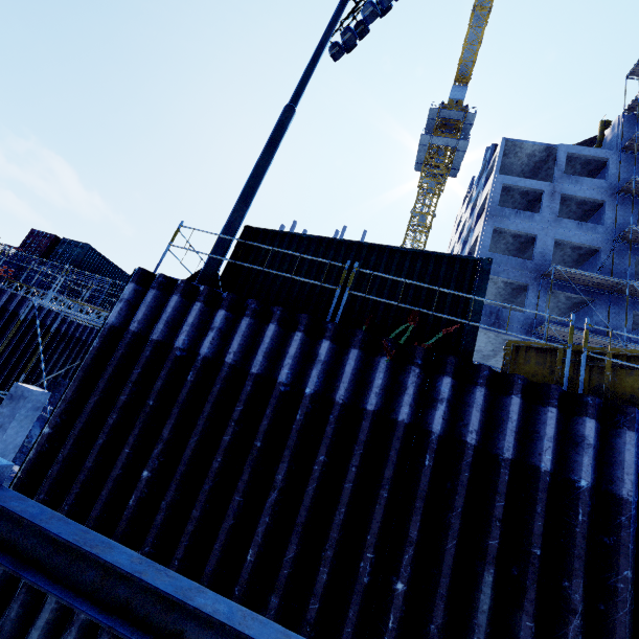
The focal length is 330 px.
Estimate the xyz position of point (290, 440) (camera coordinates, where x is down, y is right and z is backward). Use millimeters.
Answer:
(1871, -455, -5113)

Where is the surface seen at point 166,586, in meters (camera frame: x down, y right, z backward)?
(2.17, -1.24, -2.67)

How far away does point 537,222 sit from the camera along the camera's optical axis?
23.9m

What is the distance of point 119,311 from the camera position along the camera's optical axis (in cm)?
630

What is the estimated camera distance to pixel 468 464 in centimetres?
475

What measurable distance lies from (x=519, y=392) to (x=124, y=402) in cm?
634

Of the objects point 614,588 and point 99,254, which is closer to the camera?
point 614,588

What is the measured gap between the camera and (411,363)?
5378mm

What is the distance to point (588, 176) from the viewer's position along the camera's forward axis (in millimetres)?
27514

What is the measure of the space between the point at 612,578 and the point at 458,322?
411cm

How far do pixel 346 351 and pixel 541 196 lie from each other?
1103 inches

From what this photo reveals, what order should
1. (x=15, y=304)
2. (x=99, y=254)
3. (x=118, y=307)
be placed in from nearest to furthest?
(x=118, y=307), (x=15, y=304), (x=99, y=254)

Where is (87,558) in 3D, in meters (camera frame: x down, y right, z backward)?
(2.09, -2.03, -2.87)

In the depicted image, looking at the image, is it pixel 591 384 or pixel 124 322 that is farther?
pixel 591 384

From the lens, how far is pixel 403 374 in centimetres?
539

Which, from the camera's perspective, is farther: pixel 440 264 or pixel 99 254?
pixel 99 254

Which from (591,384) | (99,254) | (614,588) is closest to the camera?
(614,588)

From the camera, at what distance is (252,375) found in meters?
5.55

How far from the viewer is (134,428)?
5435mm

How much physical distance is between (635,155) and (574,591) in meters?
29.9

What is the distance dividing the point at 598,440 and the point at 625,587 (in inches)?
67.7

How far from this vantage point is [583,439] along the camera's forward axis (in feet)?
15.5

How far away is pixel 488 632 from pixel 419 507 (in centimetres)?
154
